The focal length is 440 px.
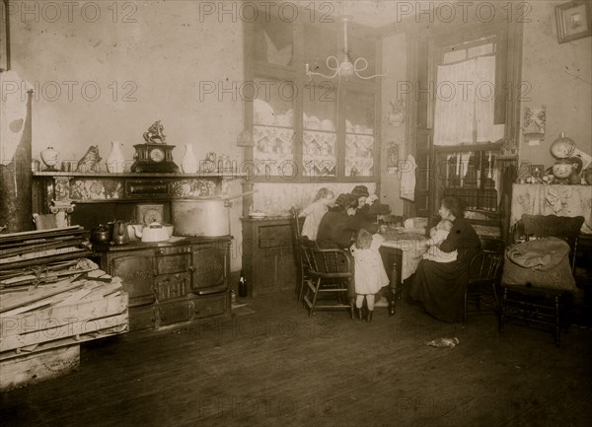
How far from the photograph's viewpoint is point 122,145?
4.79m

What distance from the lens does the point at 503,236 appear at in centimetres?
541

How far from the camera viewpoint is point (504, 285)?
421 centimetres

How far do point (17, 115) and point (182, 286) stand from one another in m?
2.13

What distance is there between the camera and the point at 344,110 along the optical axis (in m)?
6.83

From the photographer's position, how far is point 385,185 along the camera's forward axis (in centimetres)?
727

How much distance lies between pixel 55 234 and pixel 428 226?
15.3ft

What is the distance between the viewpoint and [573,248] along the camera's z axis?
170 inches

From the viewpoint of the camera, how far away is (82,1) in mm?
4523

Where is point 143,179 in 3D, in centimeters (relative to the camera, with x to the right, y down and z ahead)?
(-165, -36, 470)

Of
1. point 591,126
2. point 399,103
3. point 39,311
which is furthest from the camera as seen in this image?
point 399,103

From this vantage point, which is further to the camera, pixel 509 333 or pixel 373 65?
pixel 373 65

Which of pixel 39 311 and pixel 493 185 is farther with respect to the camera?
pixel 493 185

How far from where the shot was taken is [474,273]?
15.5ft

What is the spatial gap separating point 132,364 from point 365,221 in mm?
2703

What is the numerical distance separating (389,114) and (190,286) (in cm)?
438

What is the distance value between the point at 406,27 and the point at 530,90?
229cm

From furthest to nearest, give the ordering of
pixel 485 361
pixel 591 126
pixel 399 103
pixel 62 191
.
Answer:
pixel 399 103 > pixel 591 126 > pixel 62 191 > pixel 485 361

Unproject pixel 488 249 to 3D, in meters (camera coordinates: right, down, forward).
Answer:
(2.20, 0.41, 4.96)

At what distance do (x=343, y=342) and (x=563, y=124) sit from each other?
372 centimetres

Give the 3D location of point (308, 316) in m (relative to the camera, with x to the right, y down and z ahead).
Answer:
(0.14, 1.12, 4.77)

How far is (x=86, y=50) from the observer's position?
4.55m

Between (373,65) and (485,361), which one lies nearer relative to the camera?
(485,361)
